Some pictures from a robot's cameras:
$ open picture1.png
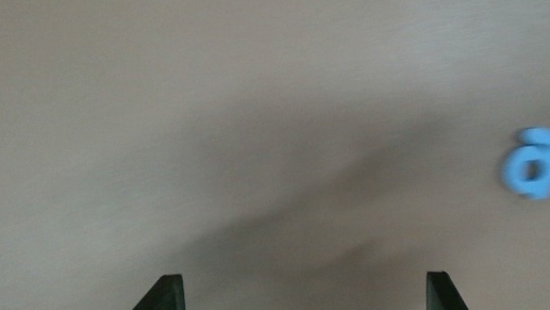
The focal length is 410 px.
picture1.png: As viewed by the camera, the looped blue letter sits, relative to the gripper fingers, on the right.
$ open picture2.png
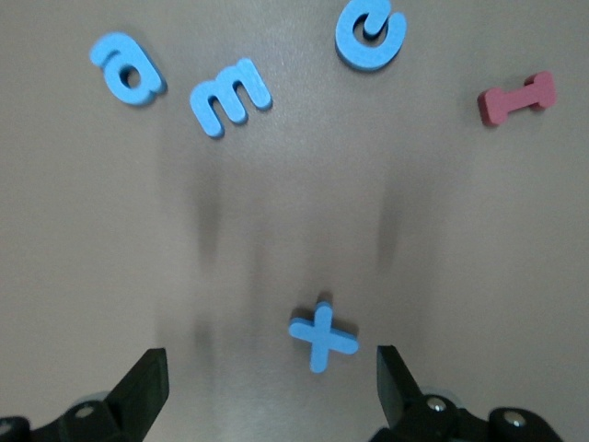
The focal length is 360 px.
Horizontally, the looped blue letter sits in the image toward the left.
